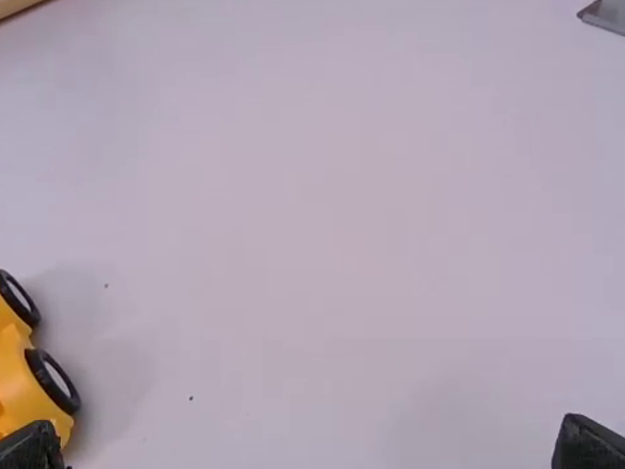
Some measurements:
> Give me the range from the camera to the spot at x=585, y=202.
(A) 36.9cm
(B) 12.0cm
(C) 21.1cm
(C) 21.1cm
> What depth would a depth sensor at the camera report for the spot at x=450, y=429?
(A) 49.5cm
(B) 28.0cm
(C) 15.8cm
(C) 15.8cm
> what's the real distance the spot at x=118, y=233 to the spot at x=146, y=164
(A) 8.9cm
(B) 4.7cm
(B) 4.7cm
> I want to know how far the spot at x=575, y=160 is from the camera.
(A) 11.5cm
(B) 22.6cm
(B) 22.6cm
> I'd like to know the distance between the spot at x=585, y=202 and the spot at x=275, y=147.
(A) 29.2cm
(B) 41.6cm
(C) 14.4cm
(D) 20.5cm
(C) 14.4cm
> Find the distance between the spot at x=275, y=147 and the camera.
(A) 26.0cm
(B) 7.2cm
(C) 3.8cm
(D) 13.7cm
(A) 26.0cm
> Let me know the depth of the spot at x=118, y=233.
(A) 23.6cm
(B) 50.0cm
(A) 23.6cm
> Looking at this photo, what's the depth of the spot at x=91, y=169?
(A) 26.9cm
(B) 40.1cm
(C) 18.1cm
(A) 26.9cm
